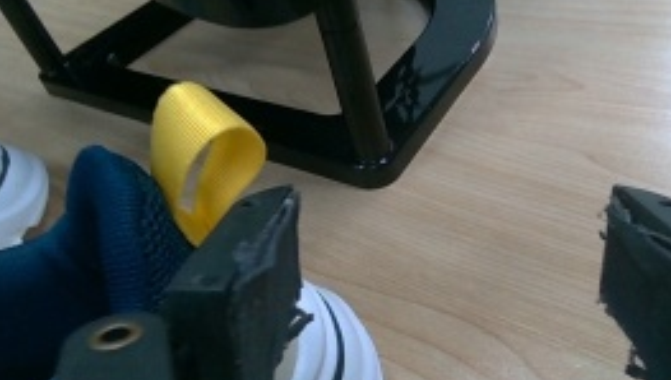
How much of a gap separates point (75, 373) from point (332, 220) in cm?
18.3

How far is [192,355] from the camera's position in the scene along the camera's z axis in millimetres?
72

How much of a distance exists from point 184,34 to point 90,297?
292mm

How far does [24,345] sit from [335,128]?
158 millimetres

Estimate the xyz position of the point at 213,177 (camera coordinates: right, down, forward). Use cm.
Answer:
(-2.7, -0.3, 13.1)

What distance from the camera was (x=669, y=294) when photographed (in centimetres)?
7.5

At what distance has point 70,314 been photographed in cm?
15.9

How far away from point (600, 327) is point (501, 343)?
3.4cm

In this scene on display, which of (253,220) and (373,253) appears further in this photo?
(373,253)

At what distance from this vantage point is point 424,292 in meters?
0.207

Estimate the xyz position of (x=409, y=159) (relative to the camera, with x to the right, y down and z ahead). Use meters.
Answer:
(0.035, -0.014, 0.258)

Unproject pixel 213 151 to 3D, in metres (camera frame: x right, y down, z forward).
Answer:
(-0.026, -0.008, 0.126)

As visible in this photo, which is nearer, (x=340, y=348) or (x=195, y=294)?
(x=195, y=294)

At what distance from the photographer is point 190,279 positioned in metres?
0.073

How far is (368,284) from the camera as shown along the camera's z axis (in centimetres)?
21.5

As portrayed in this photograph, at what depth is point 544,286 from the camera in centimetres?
19.5

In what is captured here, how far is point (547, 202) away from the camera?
0.727 ft

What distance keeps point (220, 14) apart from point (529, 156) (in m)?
0.142

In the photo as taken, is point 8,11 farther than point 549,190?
Yes

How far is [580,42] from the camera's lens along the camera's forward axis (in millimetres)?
297

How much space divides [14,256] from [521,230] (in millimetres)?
168

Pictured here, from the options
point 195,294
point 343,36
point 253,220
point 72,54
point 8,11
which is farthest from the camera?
point 72,54

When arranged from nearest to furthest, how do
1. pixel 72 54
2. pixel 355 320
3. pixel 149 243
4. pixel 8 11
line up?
pixel 149 243 < pixel 355 320 < pixel 8 11 < pixel 72 54
